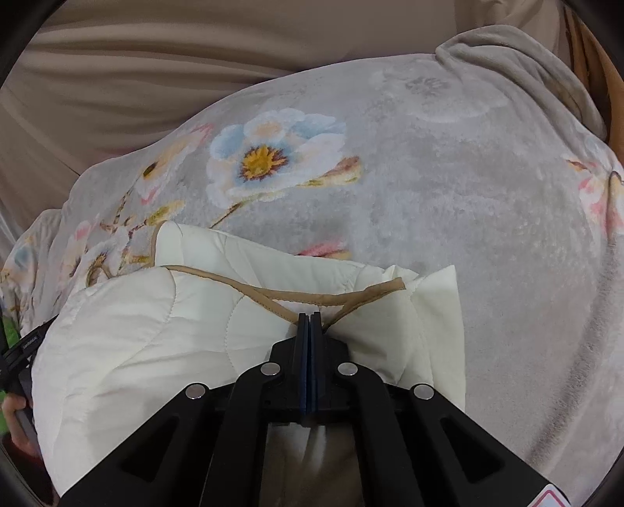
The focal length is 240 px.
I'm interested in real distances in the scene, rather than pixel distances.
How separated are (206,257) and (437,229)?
16.5 cm

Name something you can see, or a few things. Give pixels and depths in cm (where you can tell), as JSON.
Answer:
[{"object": "orange cloth", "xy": [601, 78]}, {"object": "blanket", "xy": [488, 234], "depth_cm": 13.7}]

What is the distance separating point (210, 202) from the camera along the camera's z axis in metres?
0.239

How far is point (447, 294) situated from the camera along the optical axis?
113mm

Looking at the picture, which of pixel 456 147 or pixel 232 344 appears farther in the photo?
pixel 456 147

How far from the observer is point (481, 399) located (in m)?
0.086

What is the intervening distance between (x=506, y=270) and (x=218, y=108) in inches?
17.97

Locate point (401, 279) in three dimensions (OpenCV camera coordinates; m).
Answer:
(0.047, 0.010, 0.124)

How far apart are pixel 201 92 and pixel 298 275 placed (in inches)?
17.13

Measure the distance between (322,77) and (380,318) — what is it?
0.372 meters

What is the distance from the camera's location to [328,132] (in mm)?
238

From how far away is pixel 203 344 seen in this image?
0.427 feet

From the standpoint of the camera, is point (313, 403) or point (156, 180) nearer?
point (313, 403)

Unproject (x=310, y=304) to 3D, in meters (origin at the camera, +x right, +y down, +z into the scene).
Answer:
(-0.002, 0.025, 0.137)

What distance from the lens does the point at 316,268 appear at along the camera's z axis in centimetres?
14.7

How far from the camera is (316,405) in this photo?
0.226 ft

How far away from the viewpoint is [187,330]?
136mm

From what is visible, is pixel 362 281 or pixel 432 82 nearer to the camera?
pixel 362 281
